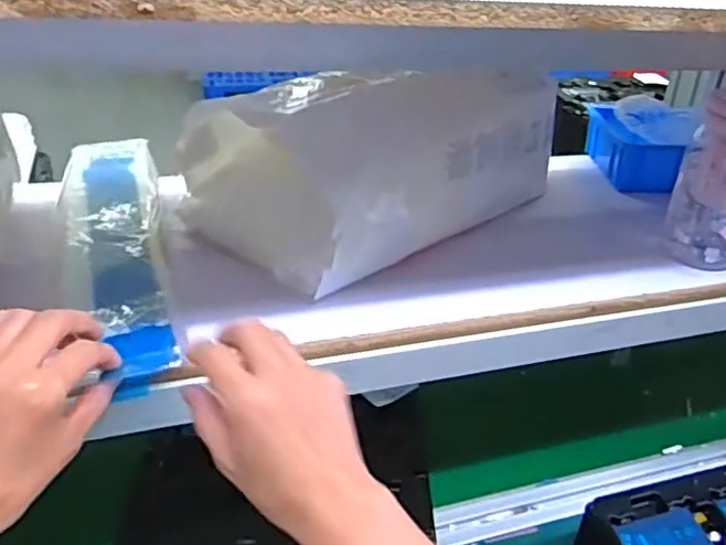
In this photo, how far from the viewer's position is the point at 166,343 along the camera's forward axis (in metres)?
0.506

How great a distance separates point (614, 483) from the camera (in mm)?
685

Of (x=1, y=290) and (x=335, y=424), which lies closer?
(x=335, y=424)

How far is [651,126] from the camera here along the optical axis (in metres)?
0.743

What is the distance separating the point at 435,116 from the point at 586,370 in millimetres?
396

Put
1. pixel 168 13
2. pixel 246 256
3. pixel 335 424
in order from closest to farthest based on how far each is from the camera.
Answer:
pixel 168 13 < pixel 335 424 < pixel 246 256

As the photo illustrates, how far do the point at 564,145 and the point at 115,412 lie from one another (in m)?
0.753

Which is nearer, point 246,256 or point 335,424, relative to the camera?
point 335,424

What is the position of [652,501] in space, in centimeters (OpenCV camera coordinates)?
(26.3, 20.8, 58.8)

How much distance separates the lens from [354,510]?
1.281 feet

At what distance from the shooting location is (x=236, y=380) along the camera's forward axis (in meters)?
0.405

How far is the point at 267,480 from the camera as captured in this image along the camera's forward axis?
39.0 cm

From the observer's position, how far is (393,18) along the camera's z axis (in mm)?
346

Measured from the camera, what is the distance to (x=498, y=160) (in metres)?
0.629

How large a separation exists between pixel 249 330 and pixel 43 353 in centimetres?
11.4

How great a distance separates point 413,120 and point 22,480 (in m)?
0.350

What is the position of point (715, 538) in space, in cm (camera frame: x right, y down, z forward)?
(30.6, 23.2, 55.6)

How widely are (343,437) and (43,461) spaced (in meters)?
0.162

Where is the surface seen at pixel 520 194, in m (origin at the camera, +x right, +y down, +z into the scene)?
(0.165, -0.082, 0.679)

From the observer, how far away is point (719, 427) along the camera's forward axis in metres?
0.718

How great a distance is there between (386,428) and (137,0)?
1.710ft

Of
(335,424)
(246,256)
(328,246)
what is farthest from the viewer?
(246,256)

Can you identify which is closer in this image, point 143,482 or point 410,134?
point 410,134
